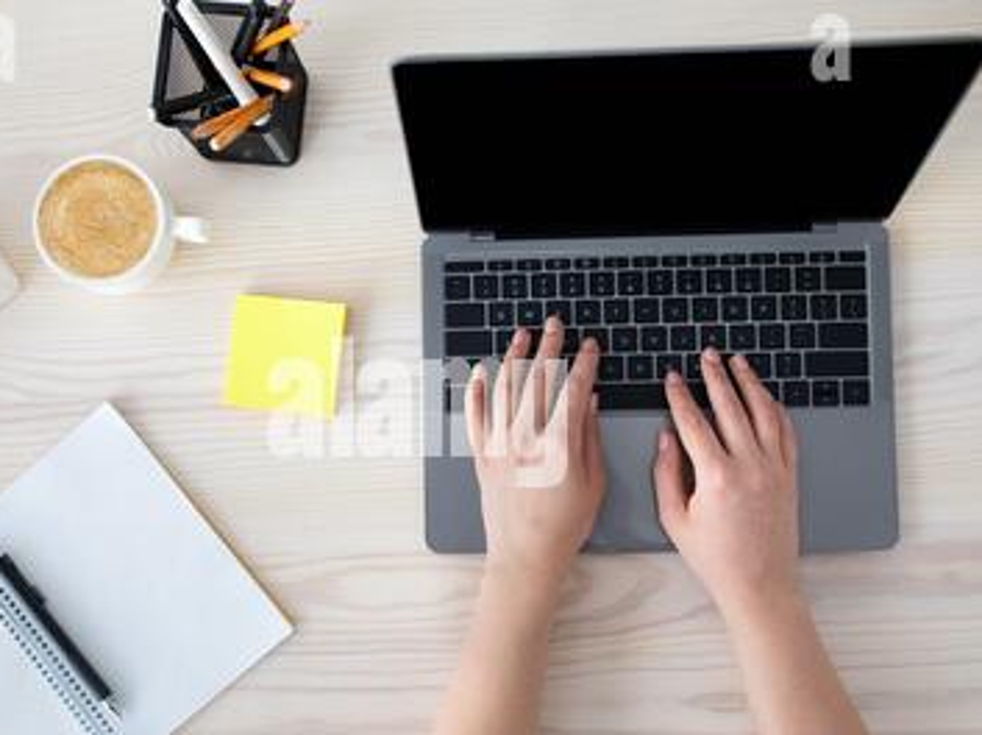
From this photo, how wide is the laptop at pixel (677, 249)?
31.3 centimeters.
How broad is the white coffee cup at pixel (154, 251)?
8.4 centimeters.
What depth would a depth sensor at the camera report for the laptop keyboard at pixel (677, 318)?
108.1 centimeters.
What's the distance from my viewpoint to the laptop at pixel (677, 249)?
107.9 centimeters.
